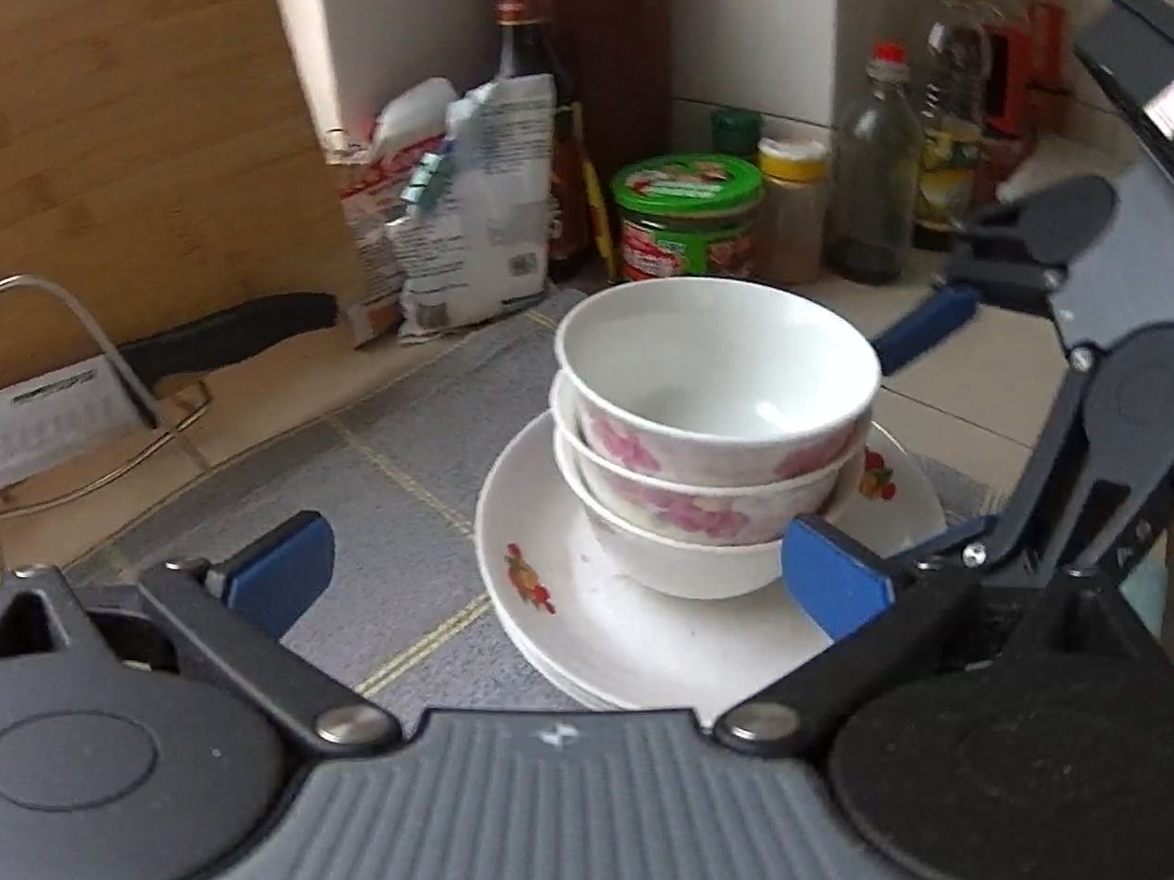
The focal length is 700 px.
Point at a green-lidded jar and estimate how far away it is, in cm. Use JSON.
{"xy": [688, 209], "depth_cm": 42.3}
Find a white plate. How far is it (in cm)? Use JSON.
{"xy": [615, 643], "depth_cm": 23.5}
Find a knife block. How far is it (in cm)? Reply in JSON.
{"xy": [604, 7], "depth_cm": 46.2}
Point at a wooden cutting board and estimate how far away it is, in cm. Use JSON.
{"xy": [100, 121], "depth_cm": 29.0}
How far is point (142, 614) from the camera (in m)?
0.08
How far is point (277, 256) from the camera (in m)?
0.37
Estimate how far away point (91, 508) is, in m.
0.32
